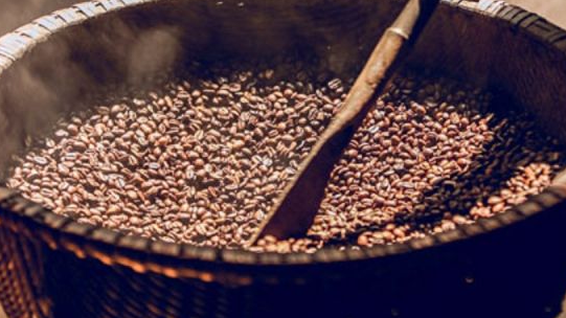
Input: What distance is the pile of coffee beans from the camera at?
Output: approximately 1.35 meters
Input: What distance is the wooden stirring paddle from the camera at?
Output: approximately 1.22 meters
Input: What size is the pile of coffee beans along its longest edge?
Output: approximately 0.50 meters
